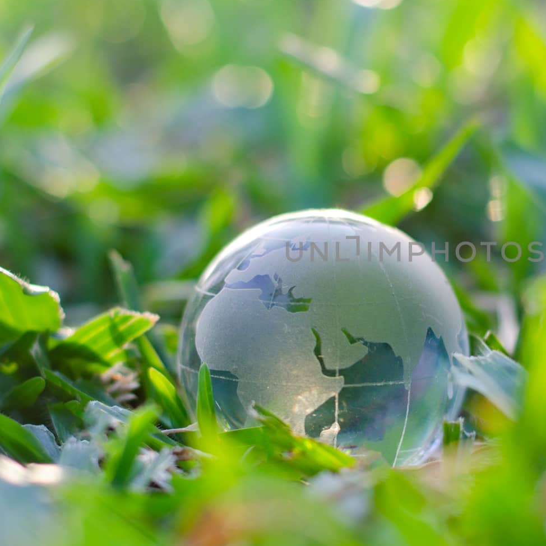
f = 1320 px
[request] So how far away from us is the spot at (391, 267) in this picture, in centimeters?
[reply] Approx. 22.2 centimeters
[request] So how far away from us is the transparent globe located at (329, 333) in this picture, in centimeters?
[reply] Approx. 21.1 centimeters
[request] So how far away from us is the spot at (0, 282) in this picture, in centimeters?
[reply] Approx. 22.0 centimeters
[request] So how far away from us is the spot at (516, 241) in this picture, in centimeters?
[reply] Approx. 29.5 centimeters
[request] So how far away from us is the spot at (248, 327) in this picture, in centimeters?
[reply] Approx. 21.4 centimeters
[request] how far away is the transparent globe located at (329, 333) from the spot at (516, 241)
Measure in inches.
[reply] Approx. 3.7 inches
